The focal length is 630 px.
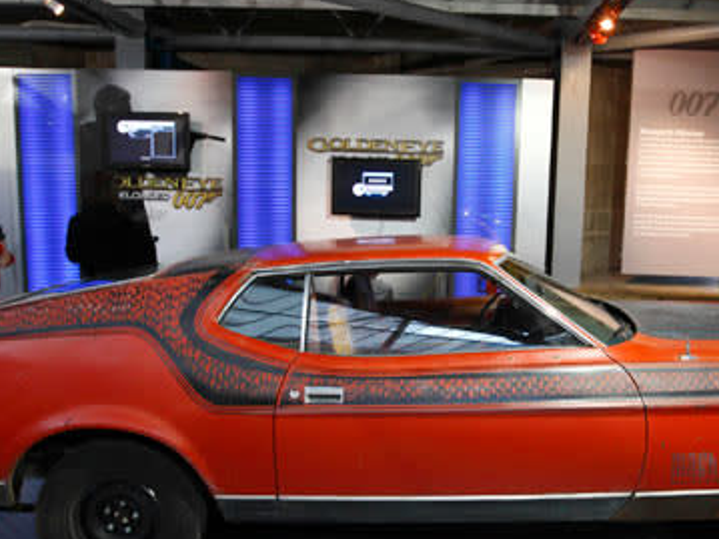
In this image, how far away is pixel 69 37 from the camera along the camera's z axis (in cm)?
776

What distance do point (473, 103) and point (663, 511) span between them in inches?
155

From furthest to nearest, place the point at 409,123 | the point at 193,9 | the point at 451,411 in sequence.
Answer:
the point at 193,9, the point at 409,123, the point at 451,411

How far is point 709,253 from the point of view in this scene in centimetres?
624

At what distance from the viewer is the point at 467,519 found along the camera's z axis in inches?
90.3

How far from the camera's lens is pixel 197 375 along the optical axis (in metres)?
2.35

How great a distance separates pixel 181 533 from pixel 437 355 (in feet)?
3.77

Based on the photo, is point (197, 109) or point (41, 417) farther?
point (197, 109)

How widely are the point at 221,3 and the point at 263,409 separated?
16.9ft

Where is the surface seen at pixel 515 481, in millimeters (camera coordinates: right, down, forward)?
(568, 766, 2236)

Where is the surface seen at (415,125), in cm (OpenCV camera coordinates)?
(51, -127, 548)

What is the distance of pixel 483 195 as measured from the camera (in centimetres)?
550

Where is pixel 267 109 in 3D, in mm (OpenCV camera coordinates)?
(-788, -1413, 5646)

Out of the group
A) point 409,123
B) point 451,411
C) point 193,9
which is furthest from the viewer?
point 193,9

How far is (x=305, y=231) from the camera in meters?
5.78

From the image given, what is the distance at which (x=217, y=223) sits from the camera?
5807 millimetres

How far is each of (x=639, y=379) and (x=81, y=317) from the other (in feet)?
6.82

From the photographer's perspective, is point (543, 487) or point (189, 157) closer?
point (543, 487)

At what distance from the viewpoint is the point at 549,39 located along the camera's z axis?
6.22 meters

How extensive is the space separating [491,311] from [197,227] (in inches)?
153

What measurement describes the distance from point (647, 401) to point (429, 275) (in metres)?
0.93

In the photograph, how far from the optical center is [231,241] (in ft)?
19.1

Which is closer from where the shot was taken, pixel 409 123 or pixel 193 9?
pixel 409 123
